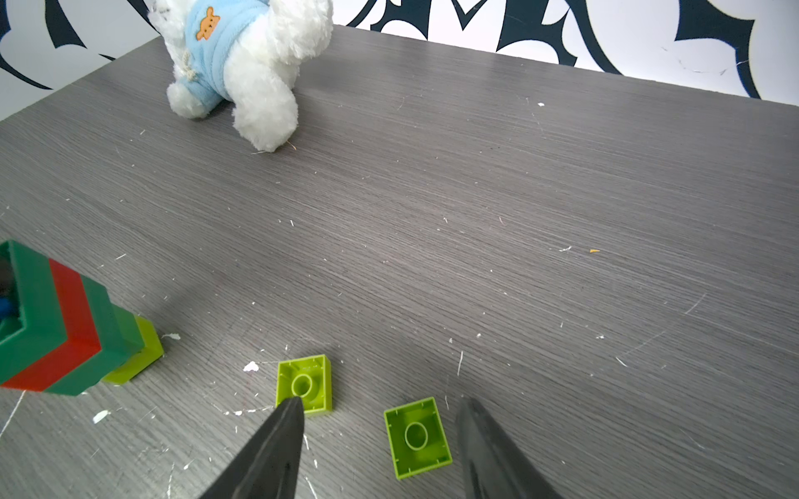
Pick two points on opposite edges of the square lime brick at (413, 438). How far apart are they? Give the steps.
Actual span ≈ 3.1 cm
Edge pixels: (390, 445), (443, 430)
Apparent span = √((443 − 390)² + (445 − 430)²) = 55 px
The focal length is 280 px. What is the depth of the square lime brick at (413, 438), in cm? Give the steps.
Depth = focal length × actual span / apparent span = 280 × 3.1 / 55 = 15.8 cm
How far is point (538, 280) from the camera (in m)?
0.23
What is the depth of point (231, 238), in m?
0.28
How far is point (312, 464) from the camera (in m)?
0.17
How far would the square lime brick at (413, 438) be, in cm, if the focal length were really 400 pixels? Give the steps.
Depth = focal length × actual span / apparent span = 400 × 3.1 / 55 = 22.5 cm
